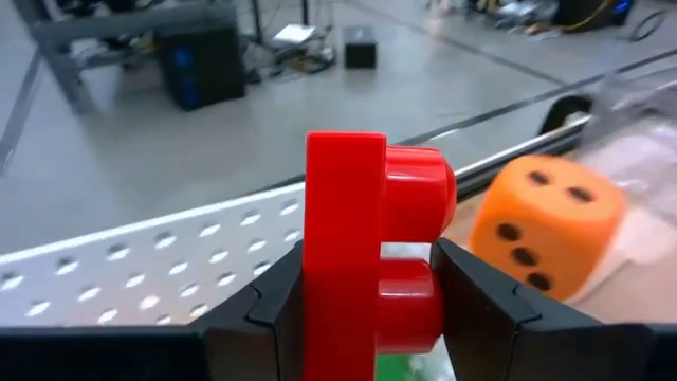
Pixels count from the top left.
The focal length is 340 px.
Are the camera and the red brick at (369, 254) separated by more than 0.2 m?
1) Yes
2) No
2)
How do the surface at (400, 225) and the surface at (577, 30) compare, which is closer to the camera?
1) the surface at (577, 30)
2) the surface at (400, 225)
2)
distance from camera to the surface at (164, 104)?
1) 8.14 m
2) 2.45 m
3) 4.46 m
4) 14.85 m
2)
